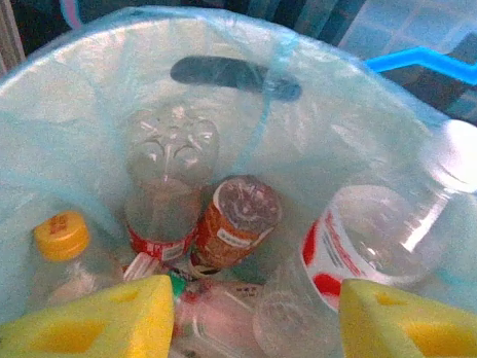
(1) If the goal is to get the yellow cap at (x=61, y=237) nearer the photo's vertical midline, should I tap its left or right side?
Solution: Left.
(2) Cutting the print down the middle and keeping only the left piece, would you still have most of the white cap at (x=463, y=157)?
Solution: No.
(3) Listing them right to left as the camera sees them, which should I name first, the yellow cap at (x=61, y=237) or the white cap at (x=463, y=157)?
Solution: The white cap.
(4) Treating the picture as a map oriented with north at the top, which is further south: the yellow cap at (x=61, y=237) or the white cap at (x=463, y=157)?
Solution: The yellow cap.
